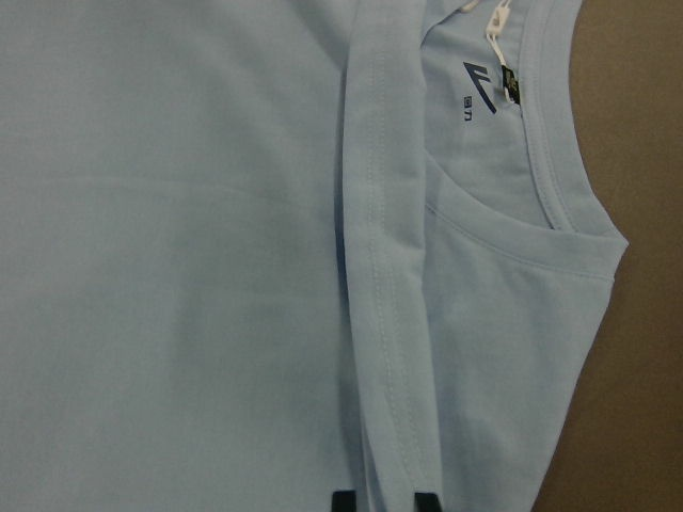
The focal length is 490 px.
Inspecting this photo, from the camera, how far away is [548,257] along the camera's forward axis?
213 millimetres

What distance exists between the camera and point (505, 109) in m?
0.244

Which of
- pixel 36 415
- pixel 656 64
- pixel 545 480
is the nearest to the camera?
pixel 545 480

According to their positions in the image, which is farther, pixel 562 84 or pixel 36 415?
pixel 562 84

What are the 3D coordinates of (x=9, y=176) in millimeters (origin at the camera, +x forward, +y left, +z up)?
(260, 177, 41)

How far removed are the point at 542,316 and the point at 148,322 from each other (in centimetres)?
17.1

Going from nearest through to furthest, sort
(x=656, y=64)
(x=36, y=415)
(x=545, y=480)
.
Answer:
(x=545, y=480) → (x=36, y=415) → (x=656, y=64)

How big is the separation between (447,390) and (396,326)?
0.032 m

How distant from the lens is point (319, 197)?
237 millimetres

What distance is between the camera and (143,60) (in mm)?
281

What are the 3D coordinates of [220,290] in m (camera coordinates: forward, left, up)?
(0.225, 0.056, -0.017)

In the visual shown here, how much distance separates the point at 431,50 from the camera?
263mm

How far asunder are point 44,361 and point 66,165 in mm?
103

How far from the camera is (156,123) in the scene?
0.264 m

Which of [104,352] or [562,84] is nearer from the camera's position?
[104,352]

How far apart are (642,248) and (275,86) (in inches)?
7.63

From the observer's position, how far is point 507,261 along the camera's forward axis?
21.4cm

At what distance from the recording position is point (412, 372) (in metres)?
0.199

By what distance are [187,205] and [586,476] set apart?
20.7cm

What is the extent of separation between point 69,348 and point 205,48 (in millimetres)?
175

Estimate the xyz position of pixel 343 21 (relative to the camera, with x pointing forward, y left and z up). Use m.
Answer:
(0.277, 0.000, 0.130)

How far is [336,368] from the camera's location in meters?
0.207

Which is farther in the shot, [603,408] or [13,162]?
[13,162]
